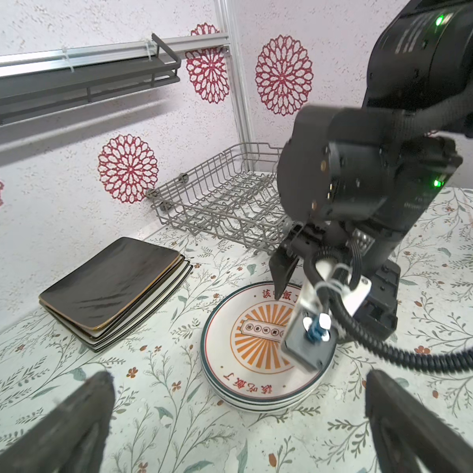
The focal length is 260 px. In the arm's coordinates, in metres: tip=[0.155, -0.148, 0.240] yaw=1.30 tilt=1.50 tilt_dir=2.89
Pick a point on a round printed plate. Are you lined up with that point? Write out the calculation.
Round printed plate: at (245, 363)
Where the gripper would land if lowered vertically: below the image
Offset right in the image: about -0.037 m
Offset up in the image: about 0.165 m
Image right, in the arm's axes = (cos(yaw), sin(yaw)) = (cos(1.30), sin(1.30)) = (0.267, 0.964)
Image up, in the arm's axes = (-sin(yaw), cos(yaw)) = (-0.964, 0.267)
Move = offset right * image right + offset up * image up = -0.037 * (0.267, 0.964) + 0.165 * (-0.964, 0.267) = (-0.169, 0.008) m
New position = tip + move = (0.155, -0.148) + (-0.169, 0.008) = (-0.014, -0.140) m
Length of the move = sqrt((-0.169)^2 + 0.008^2) = 0.169 m
Lined up (within 0.02 m)? 0.169 >= 0.02, so no
